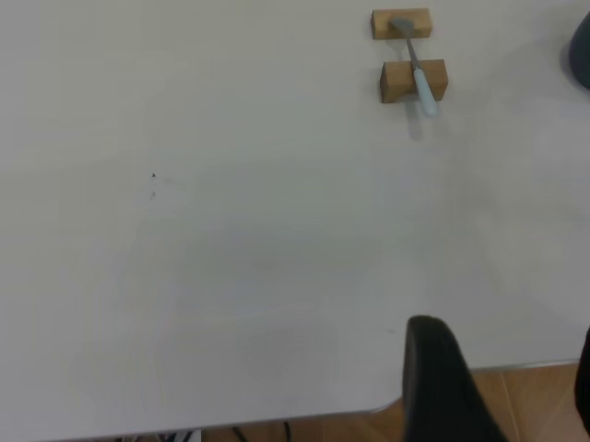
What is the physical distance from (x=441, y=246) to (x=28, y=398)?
0.37 meters

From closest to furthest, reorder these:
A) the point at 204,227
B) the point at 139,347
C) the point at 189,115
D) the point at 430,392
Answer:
the point at 430,392 → the point at 139,347 → the point at 204,227 → the point at 189,115

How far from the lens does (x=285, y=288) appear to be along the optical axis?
0.50m

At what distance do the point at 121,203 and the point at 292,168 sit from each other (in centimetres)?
16.7

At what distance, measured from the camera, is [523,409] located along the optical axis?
4.702ft

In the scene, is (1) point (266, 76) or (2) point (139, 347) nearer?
(2) point (139, 347)

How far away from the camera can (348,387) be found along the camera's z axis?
0.47 m

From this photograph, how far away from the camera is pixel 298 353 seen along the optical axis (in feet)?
1.56

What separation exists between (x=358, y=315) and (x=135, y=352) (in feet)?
0.62

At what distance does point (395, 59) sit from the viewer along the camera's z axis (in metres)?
0.62

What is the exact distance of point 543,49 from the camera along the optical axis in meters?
0.62

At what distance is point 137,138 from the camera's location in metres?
0.57

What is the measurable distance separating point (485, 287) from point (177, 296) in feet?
0.89

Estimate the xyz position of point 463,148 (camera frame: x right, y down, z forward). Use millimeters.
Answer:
(162, -79, 568)

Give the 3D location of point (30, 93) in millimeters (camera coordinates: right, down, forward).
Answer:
(-281, -140, 594)

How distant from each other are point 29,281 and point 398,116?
1.265ft

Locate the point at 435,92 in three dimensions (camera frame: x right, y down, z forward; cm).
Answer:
(13.6, -13.8, 57.6)

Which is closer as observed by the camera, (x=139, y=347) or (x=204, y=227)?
(x=139, y=347)

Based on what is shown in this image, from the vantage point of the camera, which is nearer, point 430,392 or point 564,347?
point 430,392

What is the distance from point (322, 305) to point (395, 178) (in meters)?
0.15

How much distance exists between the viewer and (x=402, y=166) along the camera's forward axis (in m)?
0.56

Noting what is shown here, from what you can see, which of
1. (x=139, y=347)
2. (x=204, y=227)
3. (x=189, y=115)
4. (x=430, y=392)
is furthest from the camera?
(x=189, y=115)

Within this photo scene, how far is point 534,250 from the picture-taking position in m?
0.52
